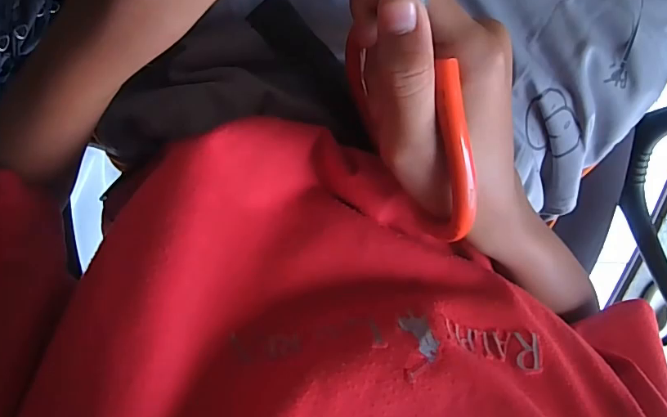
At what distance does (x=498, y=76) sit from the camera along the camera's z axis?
18.6 centimetres

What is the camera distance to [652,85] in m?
0.31

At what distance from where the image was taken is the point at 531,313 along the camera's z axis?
255mm

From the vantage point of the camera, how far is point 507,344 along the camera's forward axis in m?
0.24

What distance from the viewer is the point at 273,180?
0.24 meters

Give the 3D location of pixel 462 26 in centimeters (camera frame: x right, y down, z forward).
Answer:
(4.9, -6.9, 17.8)

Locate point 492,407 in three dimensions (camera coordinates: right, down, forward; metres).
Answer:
(0.068, 0.088, 0.200)

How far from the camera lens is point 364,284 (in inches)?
9.51

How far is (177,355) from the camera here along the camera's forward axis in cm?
17.0

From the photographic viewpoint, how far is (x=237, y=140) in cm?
22.2

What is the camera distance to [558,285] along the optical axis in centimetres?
30.0
